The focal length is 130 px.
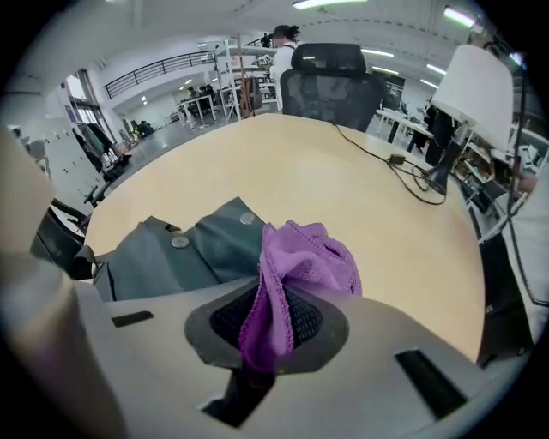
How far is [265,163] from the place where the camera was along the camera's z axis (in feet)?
0.896

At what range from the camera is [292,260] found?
0.335ft

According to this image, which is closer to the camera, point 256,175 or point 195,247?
point 195,247

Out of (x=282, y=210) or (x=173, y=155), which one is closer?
(x=282, y=210)

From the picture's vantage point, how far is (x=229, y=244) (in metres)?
0.138

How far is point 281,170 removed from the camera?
253 mm

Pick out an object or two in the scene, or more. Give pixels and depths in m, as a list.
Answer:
- cloth [302, 261]: 0.102 m

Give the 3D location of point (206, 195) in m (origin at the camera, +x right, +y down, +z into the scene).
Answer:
(-0.117, -0.035, 0.219)

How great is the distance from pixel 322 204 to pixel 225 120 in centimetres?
393.0

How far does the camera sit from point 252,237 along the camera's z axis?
5.80 inches

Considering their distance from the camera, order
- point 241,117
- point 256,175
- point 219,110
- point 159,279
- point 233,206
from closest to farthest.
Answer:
point 159,279 → point 233,206 → point 256,175 → point 241,117 → point 219,110

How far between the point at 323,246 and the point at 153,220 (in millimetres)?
216

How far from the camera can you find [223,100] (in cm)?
232.1

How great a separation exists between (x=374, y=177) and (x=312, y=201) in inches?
6.66

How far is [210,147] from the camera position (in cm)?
37.2

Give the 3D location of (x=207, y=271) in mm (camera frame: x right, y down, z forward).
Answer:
(-61, 54, 111)

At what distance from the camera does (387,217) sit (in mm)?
165

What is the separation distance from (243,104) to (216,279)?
7.250ft
